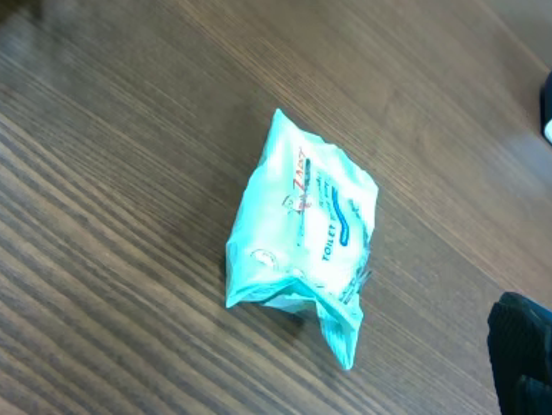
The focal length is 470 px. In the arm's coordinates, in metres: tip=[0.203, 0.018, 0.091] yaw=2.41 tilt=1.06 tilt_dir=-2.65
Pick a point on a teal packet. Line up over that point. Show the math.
Teal packet: pixel (296, 248)
Spot straight below the gripper: (95, 363)
Gap right in the picture ~ 0.073 m
Gap up in the picture ~ 0.050 m
Picture right, in the arm's axes = (cos(yaw), sin(yaw)) = (cos(2.41), sin(2.41)) = (-0.744, 0.668)
Picture up, in the arm's axes = (-sin(yaw), cos(yaw)) = (-0.668, -0.744)
Move = gap right * picture right + gap up * picture up = 0.073 * (-0.744, 0.668) + 0.050 * (-0.668, -0.744) = (-0.088, 0.012) m
Goal = tip + move = (0.203, 0.018) + (-0.088, 0.012) = (0.115, 0.030) m
Length of the move = sqrt((-0.088)**2 + 0.012**2) = 0.089 m
Already lined up (within 0.02 m)? 0.089 >= 0.02, so no
